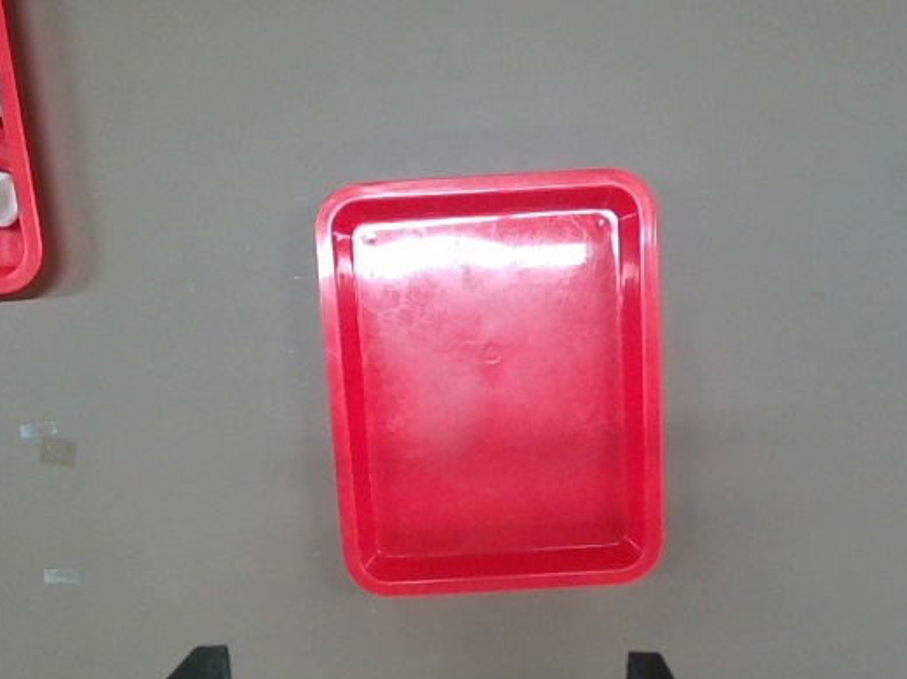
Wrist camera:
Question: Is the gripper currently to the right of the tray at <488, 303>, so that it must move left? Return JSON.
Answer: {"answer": false}

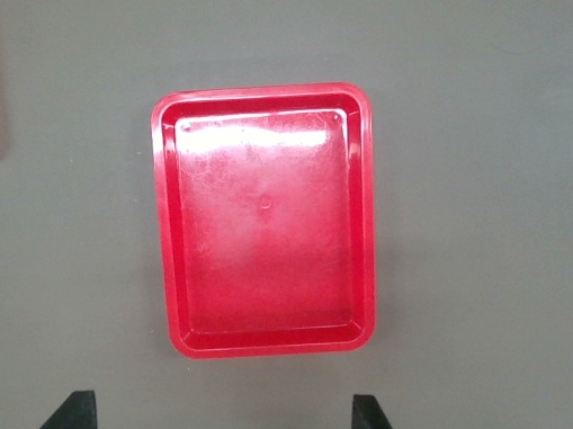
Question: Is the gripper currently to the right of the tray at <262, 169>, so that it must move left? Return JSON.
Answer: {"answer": false}

